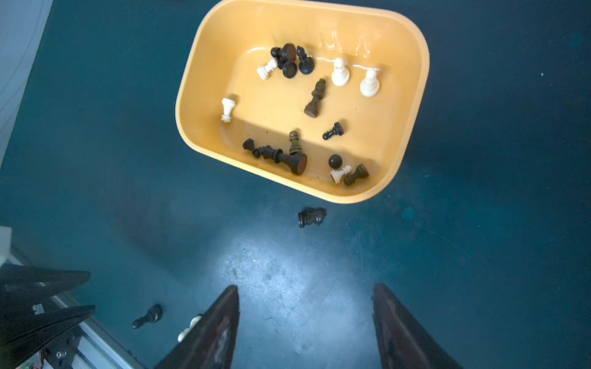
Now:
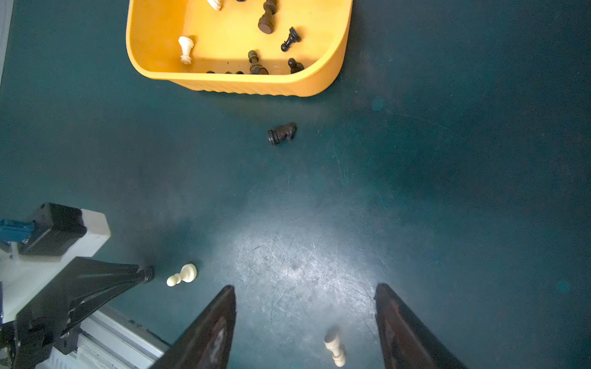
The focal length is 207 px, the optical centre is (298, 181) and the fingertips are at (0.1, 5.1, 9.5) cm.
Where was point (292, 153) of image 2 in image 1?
[318, 238]
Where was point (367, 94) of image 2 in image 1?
[399, 202]
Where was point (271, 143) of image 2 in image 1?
[300, 225]
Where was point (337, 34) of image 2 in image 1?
[390, 170]
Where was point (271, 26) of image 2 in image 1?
[315, 113]
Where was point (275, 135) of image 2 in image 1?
[305, 219]
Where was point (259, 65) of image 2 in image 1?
[300, 149]
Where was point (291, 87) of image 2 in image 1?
[332, 197]
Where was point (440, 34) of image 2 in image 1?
[477, 164]
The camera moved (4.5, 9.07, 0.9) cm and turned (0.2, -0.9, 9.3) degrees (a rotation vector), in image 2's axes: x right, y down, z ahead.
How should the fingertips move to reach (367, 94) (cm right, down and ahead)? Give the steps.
In image 1: (399, 202)
Lens distortion: small, but non-square pixels can throw off triangulation
Estimated depth: about 22.2 cm
Right of the camera: about 7.4 cm
Down from the camera: about -8.7 cm
Offset = (right, down, depth) - fingertips = (7.4, -8.7, 22.2) - (0.1, 5.1, 9.5) = (7.3, -13.8, 12.7) cm
Would closing now pinch that exact spot? no
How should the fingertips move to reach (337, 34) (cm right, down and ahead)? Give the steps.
In image 1: (390, 170)
Lens distortion: small
Corrected for the turn = (390, 170) rotated by (-0.2, 0.9, -9.3) degrees = (391, 156)
Shift in y = 156 - 34 = 122 px
Pixels from centre = 156 - 181 = -25 px
Depth = (focal length * move down - pixels from centre * move ahead) / shift = (207 * 9.07 - (-25) * 0.9) / 122 = (1877.49 - (-22.5)) / 122 = 1899.99 / 122 = 15.6 cm
Right of the camera: about 2.9 cm
Down from the camera: about -10.3 cm
Offset = (right, down, depth) - fingertips = (2.9, -10.3, 15.6) - (0.1, 5.1, 9.5) = (2.8, -15.4, 6.1) cm
Would closing now pinch that exact spot? no
